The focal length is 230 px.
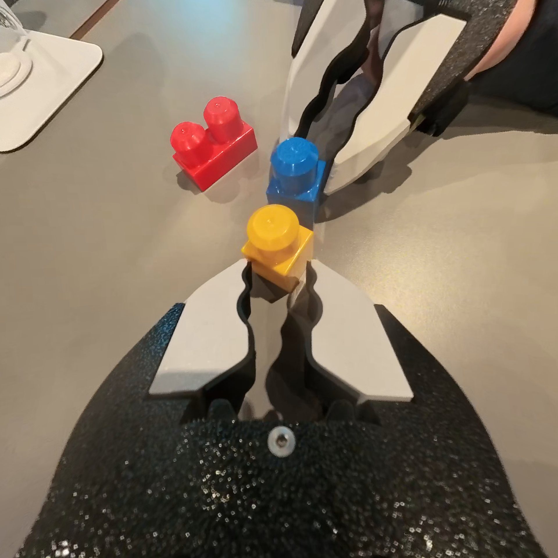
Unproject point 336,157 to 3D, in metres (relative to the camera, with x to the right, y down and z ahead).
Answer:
(0.034, -0.072, 0.139)

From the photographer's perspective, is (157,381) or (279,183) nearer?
(157,381)

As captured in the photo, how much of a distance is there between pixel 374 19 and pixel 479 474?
0.218 metres

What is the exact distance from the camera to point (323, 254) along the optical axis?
170 millimetres

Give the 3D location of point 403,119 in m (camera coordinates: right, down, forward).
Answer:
(0.065, -0.083, 0.122)

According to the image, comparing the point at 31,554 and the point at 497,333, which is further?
the point at 497,333

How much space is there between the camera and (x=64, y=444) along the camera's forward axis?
15.1cm

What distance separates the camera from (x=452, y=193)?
17.2 cm

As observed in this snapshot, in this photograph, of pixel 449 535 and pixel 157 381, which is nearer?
pixel 449 535

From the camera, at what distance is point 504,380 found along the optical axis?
13.3cm

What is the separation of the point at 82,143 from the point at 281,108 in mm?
203

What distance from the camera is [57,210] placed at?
21.3 cm

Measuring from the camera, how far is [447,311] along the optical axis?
14.8cm

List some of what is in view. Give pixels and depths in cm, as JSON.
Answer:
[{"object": "grey table", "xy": [105, 271], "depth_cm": 18.7}]

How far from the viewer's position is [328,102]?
0.185 meters

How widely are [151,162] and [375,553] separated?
0.271 meters

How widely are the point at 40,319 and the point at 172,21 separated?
36.3cm

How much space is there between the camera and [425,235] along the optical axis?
6.49 inches
